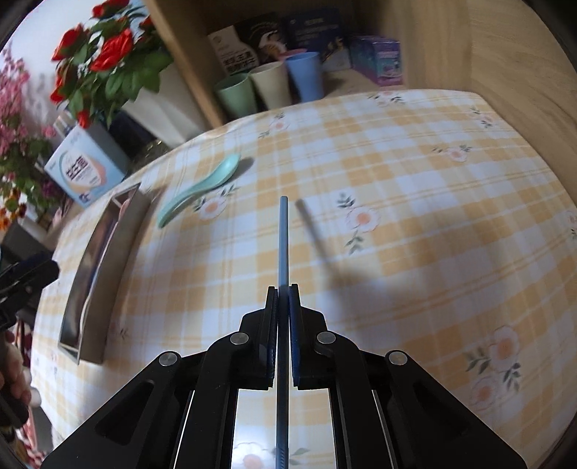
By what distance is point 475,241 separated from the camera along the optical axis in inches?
6.07

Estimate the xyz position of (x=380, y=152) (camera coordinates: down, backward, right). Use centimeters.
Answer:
(-9.8, -24.6, 11.0)

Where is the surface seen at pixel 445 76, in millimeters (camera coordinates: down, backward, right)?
(-311, -283, 310)

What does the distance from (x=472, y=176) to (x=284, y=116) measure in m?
0.30

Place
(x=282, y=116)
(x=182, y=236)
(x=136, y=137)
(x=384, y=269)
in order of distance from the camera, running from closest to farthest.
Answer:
(x=384, y=269) → (x=182, y=236) → (x=282, y=116) → (x=136, y=137)

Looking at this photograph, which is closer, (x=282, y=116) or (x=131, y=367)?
(x=131, y=367)

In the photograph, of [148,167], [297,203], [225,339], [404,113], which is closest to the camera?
[225,339]

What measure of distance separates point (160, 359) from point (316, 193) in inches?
8.14

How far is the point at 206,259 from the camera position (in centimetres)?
22.5

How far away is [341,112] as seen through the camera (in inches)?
12.69

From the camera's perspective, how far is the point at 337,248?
192 mm

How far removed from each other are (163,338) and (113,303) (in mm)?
118

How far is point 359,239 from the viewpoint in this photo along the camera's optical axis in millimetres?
191

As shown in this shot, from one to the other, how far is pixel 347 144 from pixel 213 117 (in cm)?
24.2

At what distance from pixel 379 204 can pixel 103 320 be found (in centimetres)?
35.0

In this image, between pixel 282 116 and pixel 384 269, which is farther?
pixel 282 116

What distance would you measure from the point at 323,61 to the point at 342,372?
0.69 meters

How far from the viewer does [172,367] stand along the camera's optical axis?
0.191 ft

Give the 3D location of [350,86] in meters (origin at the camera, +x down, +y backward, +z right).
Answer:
(-0.340, -0.430, 0.145)

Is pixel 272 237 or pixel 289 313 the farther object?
pixel 272 237

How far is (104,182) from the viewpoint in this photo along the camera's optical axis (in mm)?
505

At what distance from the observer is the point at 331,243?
0.645 ft

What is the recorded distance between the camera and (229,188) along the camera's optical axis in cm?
28.1
